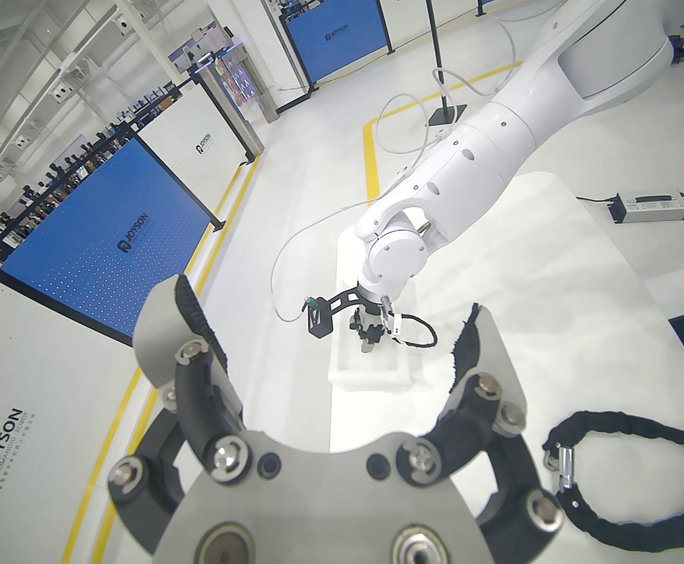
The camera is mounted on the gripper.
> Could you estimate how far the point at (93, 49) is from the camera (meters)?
About 3.79 meters.
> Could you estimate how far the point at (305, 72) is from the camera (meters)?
About 4.29 meters.
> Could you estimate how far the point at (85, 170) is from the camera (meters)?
About 1.75 meters.
